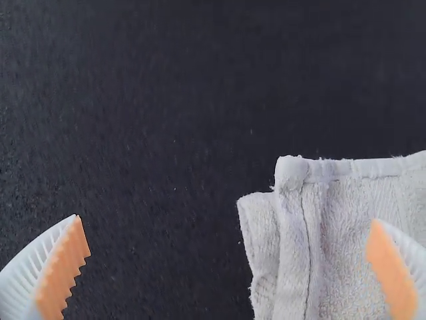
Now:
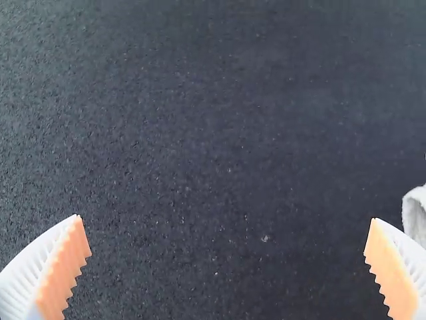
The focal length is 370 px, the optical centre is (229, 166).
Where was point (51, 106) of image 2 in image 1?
[58, 71]
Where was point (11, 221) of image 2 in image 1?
[17, 196]
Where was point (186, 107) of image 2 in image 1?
[203, 66]
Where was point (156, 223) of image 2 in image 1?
[174, 189]
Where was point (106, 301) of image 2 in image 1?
[121, 276]
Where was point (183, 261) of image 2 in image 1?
[203, 230]
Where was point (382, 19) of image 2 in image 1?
out of view
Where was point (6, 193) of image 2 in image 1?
[11, 166]
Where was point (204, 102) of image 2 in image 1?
[221, 60]
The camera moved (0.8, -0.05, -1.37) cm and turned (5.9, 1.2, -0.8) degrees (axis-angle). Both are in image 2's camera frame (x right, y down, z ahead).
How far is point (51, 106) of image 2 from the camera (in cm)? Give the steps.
Match in image 1: (58, 71)
Lens distortion: too large to triangulate
Depth by eye ≈ 23.7 cm
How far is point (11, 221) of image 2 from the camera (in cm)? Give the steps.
Match in image 1: (17, 196)
Lens distortion: too large to triangulate
Depth by eye ≈ 20.1 cm
